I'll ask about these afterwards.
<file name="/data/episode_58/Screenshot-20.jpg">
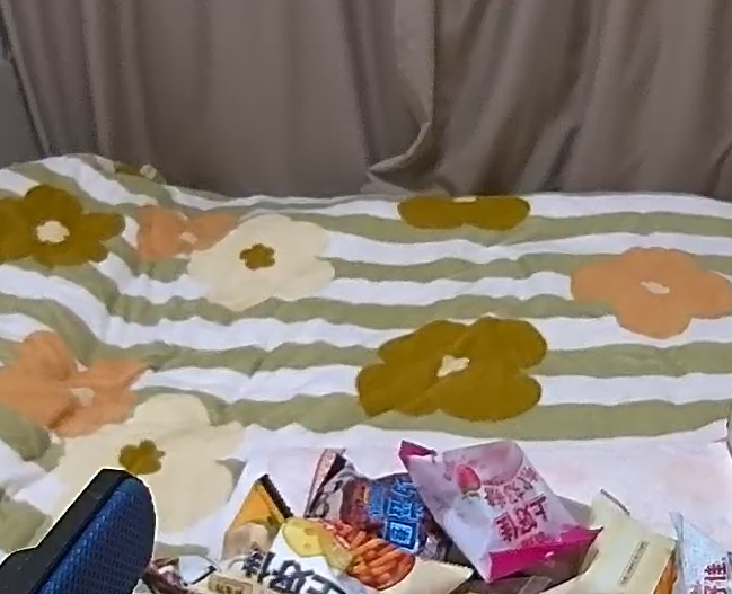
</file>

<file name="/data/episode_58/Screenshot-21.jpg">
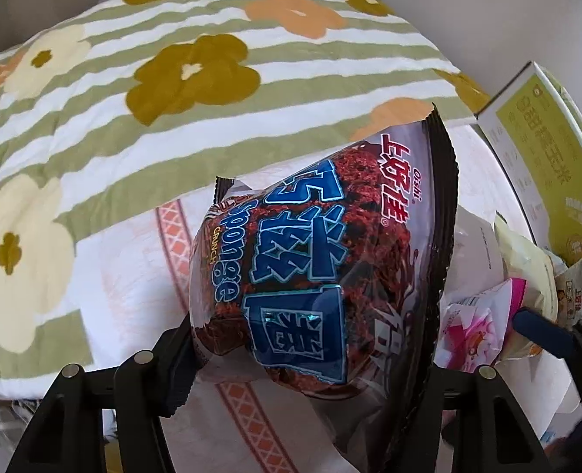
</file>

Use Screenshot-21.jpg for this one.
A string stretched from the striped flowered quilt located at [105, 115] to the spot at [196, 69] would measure 19 centimetres.
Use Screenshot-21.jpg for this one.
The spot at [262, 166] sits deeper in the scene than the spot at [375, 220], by 31 centimetres.
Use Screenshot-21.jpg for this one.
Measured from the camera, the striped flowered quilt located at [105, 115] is 34 centimetres away.
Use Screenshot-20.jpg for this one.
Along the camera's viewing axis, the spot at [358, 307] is 117 centimetres out.
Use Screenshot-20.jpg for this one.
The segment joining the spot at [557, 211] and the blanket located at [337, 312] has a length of 53 centimetres.
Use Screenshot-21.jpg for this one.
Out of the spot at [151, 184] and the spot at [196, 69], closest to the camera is the spot at [151, 184].
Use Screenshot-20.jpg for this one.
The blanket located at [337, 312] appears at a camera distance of 116 centimetres.
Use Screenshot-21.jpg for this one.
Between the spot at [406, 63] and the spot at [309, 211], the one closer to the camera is the spot at [309, 211].
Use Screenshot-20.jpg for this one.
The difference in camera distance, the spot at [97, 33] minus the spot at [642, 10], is 22 centimetres.
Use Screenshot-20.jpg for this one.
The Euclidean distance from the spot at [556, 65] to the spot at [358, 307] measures 77 centimetres.
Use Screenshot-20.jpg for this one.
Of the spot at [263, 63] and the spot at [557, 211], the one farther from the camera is the spot at [263, 63].
